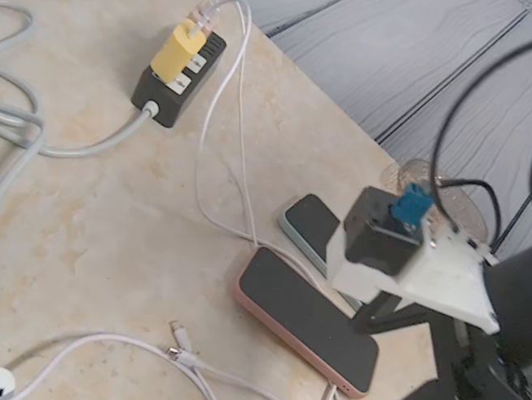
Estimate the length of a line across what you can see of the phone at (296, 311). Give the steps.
Actual span ≈ 14.3 cm
Endpoints: (245, 268), (372, 376)
Span in pixels = √((372 - 245)² + (376 - 268)²) = 167 px
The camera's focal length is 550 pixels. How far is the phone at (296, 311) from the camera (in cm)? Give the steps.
Depth = focal length × actual span / span in pixels = 550 × 14.3 / 167 = 47.1 cm
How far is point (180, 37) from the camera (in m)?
0.49
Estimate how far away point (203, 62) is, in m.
0.56
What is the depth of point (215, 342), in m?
0.43
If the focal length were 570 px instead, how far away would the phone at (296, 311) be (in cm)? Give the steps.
Depth = focal length × actual span / span in pixels = 570 × 14.3 / 167 = 48.8 cm
